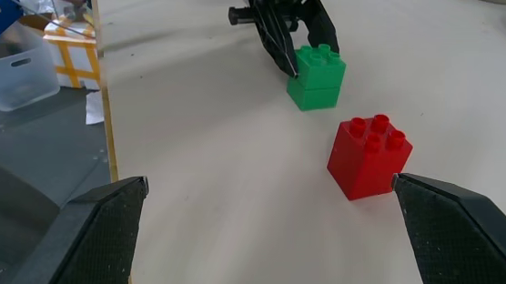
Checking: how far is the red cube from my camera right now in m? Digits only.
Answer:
0.19
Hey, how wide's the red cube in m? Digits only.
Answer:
0.05
